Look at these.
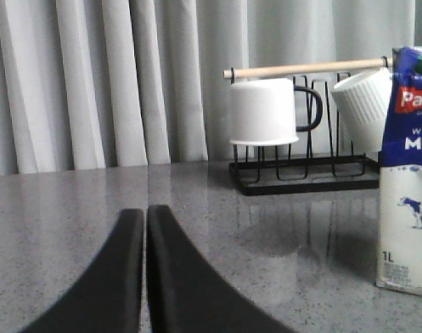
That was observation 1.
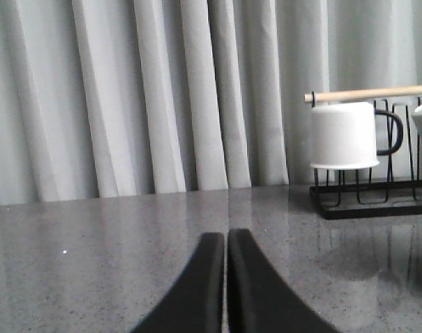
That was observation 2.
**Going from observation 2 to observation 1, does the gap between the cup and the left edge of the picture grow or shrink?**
Shrink

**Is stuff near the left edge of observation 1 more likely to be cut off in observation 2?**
No

